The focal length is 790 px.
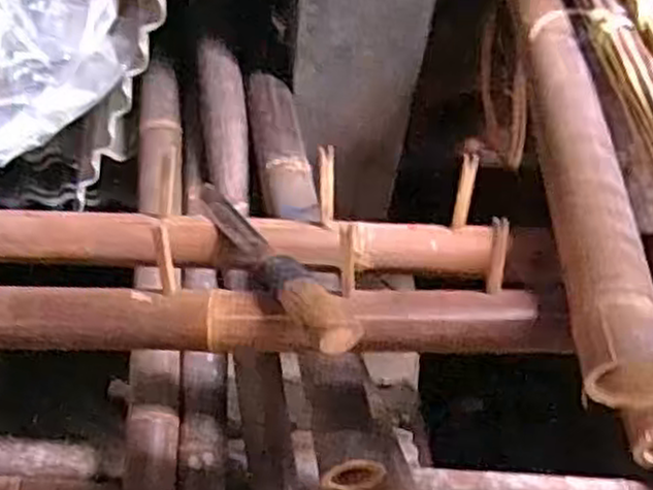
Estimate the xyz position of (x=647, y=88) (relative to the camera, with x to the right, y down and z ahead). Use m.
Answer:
(0.333, -0.160, 0.865)

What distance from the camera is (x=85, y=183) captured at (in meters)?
1.276

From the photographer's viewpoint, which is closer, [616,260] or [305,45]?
[616,260]

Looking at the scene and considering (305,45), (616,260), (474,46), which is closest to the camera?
(616,260)

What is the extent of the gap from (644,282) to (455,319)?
0.555 feet

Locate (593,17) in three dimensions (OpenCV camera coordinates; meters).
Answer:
(0.304, -0.256, 0.957)

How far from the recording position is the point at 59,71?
104.2cm

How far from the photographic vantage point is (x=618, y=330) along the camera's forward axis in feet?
2.142

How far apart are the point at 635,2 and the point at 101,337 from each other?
701 mm

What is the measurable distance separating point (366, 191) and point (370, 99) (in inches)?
7.02

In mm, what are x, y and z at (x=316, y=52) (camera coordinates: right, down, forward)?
(-18, -292, 1261)

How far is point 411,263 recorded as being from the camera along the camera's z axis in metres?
0.851

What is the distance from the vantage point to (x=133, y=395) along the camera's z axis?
110.9 centimetres

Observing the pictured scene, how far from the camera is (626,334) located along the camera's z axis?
650 mm

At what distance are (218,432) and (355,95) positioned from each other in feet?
1.900

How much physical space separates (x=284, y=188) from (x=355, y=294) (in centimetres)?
41.1

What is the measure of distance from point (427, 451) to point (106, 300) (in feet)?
4.340

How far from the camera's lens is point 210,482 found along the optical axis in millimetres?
1099

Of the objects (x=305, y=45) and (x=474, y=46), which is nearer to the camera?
(x=305, y=45)

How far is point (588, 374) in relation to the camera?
2.164 feet

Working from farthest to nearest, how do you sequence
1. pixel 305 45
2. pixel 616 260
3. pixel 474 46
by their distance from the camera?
pixel 474 46 → pixel 305 45 → pixel 616 260

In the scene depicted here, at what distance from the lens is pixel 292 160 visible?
1156 mm
